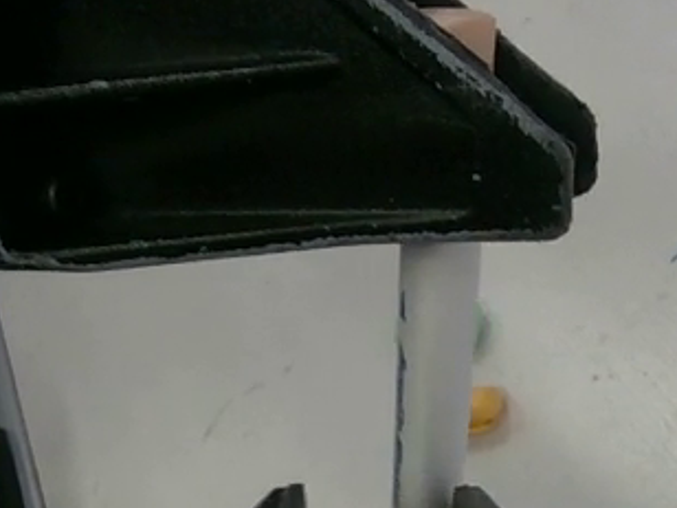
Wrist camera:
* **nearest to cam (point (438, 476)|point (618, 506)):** point (438, 476)
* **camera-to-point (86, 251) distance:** 0.128 meters
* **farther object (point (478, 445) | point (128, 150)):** point (478, 445)
